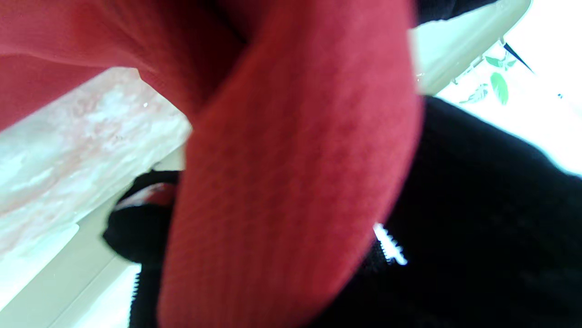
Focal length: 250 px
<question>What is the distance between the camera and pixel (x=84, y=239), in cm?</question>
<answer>36.3 cm</answer>
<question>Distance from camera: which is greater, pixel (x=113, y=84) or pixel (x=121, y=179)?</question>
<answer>pixel (x=121, y=179)</answer>
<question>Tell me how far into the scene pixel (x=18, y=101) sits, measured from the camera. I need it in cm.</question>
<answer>15.4 cm</answer>
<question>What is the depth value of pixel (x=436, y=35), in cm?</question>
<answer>51.9 cm</answer>
